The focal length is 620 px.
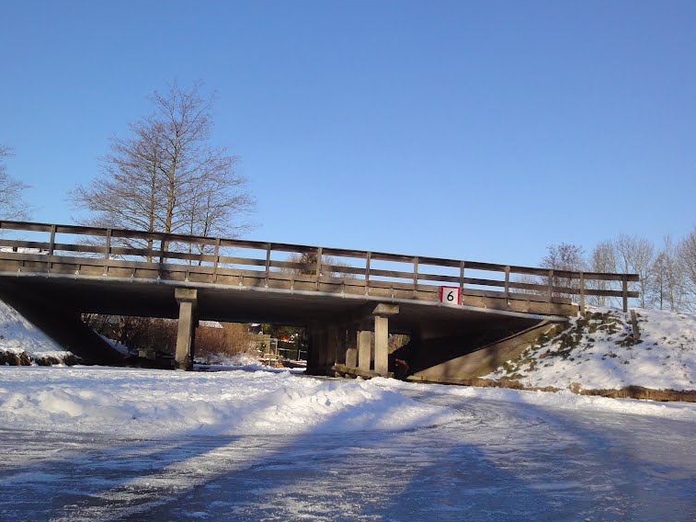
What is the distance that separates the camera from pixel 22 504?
418 cm

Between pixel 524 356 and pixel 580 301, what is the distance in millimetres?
3666

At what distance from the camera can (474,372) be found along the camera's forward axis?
81.2ft

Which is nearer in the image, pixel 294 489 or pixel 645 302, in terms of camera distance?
pixel 294 489

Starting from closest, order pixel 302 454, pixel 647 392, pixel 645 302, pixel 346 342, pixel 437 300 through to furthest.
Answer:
pixel 302 454 < pixel 647 392 < pixel 437 300 < pixel 346 342 < pixel 645 302

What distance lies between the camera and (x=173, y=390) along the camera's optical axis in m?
11.3

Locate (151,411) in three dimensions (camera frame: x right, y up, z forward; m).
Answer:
(-2.90, -2.22, 8.90)

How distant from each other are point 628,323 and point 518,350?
14.2 feet

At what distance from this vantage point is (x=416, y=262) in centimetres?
2372

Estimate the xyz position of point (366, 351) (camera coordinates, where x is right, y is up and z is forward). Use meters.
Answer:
(0.75, -3.73, 25.25)

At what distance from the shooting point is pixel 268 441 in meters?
7.89

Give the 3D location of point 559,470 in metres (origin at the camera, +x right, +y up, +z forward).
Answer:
(2.29, -2.27, 6.68)

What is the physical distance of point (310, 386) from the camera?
12.3 m

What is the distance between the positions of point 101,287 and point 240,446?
56.4 ft

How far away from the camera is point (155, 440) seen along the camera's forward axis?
748 centimetres

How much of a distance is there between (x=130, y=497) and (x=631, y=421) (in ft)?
35.7

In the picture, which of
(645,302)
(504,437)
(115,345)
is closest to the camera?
(504,437)

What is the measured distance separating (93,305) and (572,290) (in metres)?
21.5

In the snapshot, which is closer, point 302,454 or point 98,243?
point 302,454

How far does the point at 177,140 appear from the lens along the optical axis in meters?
31.9

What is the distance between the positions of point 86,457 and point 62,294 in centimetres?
2110

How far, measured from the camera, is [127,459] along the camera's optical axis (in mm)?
6127

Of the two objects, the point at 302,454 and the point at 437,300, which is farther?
the point at 437,300
